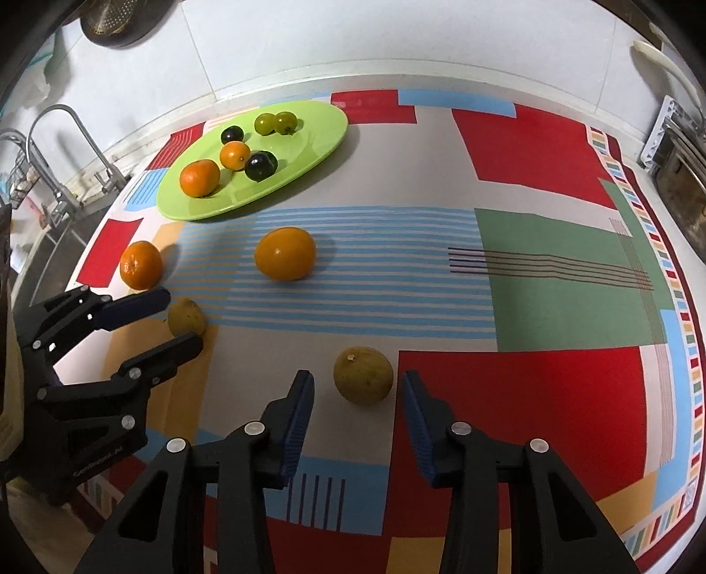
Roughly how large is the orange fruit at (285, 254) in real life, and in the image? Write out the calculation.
True span ≈ 3.1 cm
Edges: (285, 227), (285, 280)
Span in pixels = 280 − 227 = 53 px
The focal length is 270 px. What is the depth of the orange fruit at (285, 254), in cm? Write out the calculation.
Distance from the camera = focal length × true span / span in pixels = 270 × 3.1 / 53 = 15.8 cm
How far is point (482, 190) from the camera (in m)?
0.19
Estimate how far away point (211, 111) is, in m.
0.29
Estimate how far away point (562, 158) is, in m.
0.21
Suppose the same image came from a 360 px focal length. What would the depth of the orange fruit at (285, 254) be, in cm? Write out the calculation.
Distance from the camera = focal length × true span / span in pixels = 360 × 3.1 / 53 = 21.1 cm
